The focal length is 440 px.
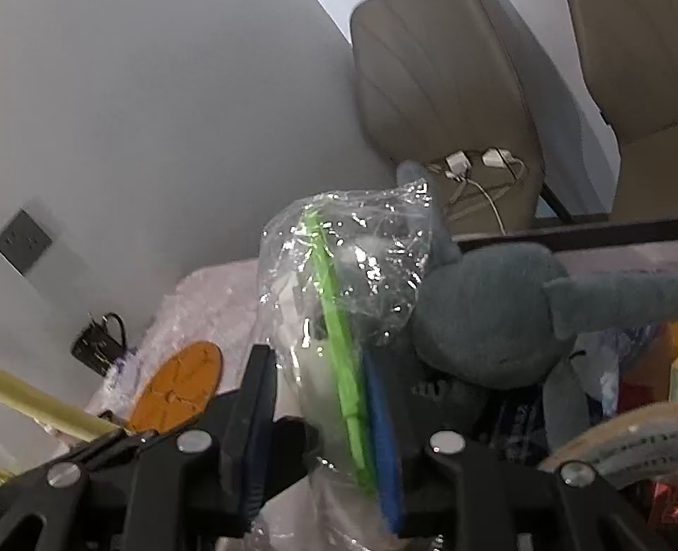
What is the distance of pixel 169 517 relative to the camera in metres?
0.053

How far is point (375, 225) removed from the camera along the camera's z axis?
139 millimetres

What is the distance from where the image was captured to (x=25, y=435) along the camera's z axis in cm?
56.0

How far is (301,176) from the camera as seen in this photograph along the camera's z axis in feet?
3.328

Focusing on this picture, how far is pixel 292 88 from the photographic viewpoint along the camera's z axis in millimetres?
988

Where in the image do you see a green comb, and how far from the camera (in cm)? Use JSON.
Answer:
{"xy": [339, 348], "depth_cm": 11.6}

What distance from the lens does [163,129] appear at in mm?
776

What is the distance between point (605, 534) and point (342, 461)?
0.222 feet

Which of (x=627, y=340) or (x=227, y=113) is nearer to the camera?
(x=627, y=340)

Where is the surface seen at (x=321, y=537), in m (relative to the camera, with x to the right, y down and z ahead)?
(-0.004, 0.069, 0.100)

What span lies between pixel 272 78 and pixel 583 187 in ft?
2.953

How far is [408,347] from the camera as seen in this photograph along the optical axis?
136mm

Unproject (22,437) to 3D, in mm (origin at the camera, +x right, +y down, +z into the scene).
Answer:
(-527, 285, 553)

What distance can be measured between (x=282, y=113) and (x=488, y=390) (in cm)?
94.4

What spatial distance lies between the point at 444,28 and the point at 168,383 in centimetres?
88.3

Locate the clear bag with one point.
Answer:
(353, 277)

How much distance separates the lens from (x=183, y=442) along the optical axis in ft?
0.234

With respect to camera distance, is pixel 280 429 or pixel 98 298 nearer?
pixel 280 429

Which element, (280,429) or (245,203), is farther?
(245,203)
